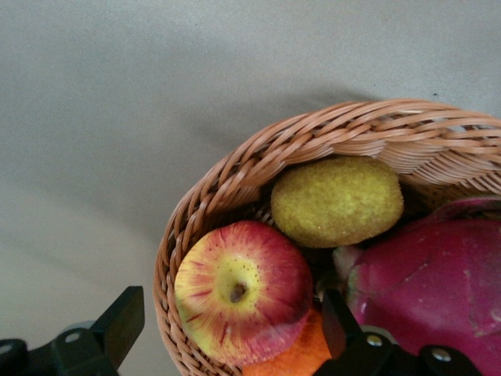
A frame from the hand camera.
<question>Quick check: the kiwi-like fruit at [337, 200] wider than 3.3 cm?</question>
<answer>Yes</answer>
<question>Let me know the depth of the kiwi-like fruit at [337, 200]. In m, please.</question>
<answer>Around 0.143 m</answer>
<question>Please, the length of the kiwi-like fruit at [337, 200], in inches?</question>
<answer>Around 2.5 in</answer>
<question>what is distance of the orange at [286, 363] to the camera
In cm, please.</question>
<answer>Around 15.5 cm</answer>
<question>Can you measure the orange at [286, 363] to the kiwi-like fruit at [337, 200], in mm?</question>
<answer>Around 88 mm</answer>
